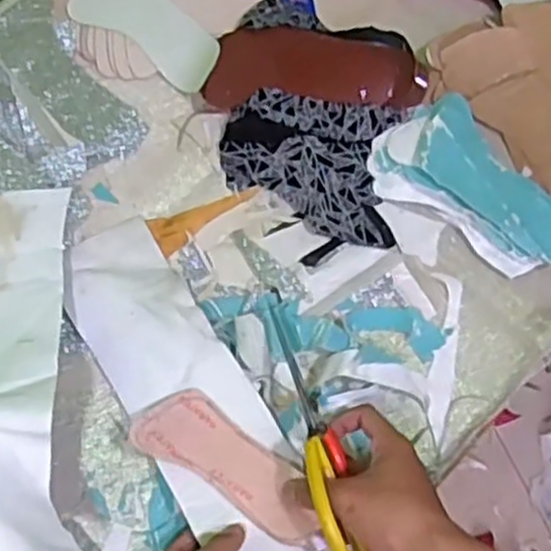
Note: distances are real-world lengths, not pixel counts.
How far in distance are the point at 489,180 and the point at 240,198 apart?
221 mm

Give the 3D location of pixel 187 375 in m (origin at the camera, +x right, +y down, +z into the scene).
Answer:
(-0.073, 0.083, 0.634)

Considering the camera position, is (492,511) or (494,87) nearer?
(494,87)

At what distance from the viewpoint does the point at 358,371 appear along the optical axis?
629 millimetres

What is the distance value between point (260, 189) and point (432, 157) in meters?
0.156

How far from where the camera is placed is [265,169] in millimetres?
698

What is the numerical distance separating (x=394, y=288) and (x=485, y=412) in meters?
0.129

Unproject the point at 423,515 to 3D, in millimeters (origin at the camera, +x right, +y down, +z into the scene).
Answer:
(96, 157, 510)

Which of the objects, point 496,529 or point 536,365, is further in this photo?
point 496,529

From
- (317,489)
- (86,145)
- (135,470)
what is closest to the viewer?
(317,489)

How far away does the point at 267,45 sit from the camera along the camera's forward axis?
692 millimetres

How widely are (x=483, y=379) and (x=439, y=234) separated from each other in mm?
135

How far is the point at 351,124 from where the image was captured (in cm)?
70.3

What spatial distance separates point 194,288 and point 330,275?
0.391 feet

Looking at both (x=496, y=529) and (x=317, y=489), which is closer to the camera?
(x=317, y=489)

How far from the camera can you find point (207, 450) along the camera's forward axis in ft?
1.983

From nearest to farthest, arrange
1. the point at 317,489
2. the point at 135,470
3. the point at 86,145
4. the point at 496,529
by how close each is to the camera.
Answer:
the point at 317,489 → the point at 135,470 → the point at 86,145 → the point at 496,529

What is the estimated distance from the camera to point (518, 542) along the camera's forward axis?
4.534 ft

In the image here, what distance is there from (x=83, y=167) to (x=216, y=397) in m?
0.244

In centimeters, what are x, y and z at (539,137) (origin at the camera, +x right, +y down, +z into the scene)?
(24.5, -12.8, 72.1)

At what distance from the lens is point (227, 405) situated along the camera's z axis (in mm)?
629

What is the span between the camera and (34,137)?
0.686 m

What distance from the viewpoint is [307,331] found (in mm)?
636
